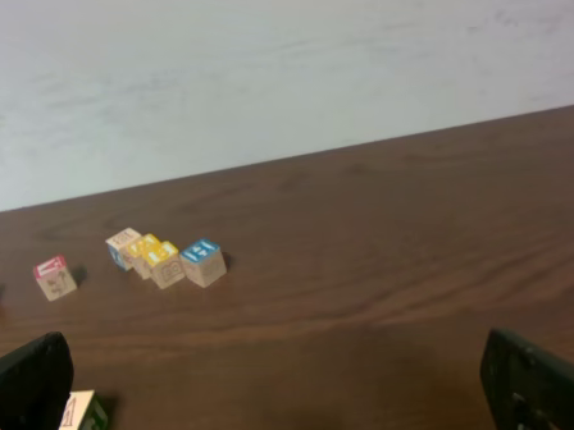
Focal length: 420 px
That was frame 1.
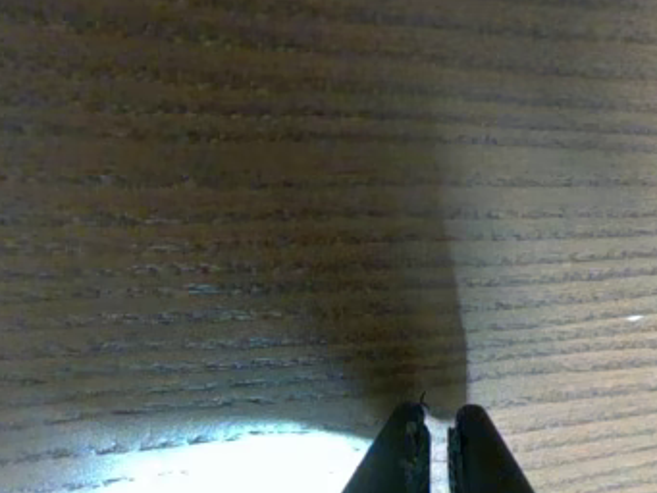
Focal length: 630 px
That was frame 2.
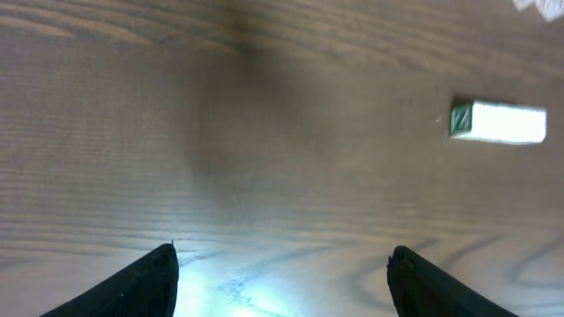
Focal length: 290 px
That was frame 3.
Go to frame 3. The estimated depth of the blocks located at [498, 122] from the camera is 11.1 in.
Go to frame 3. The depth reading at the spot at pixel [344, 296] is 10.7 in.
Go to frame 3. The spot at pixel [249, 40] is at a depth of 10.5 in.
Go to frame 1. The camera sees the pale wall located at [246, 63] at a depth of 21.4 in.
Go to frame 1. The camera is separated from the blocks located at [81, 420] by 9.9 in.
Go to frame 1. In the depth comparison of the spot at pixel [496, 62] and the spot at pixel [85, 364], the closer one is the spot at pixel [85, 364].
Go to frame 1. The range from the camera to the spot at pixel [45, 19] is 19.7 in.
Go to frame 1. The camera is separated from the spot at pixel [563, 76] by 22.9 in.
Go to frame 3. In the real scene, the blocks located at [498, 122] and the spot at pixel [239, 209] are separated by 10.6 in, point to point.
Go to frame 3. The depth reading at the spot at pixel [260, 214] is 10.2 in.
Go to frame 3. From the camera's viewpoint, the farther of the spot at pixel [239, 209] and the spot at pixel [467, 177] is the spot at pixel [467, 177].
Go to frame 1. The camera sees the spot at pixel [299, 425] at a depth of 10.2 in.
